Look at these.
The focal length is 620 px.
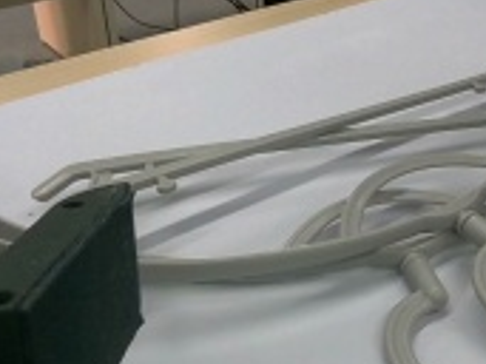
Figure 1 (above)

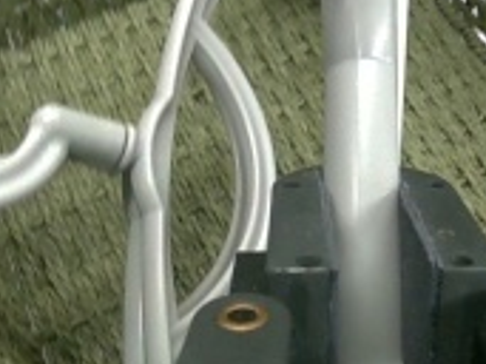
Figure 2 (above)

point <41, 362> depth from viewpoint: 9.6 inches
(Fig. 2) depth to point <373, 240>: 3.8 inches
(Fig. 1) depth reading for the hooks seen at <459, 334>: 10.3 inches
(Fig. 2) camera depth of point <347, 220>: 3.8 inches
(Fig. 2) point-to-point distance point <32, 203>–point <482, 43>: 9.0 inches
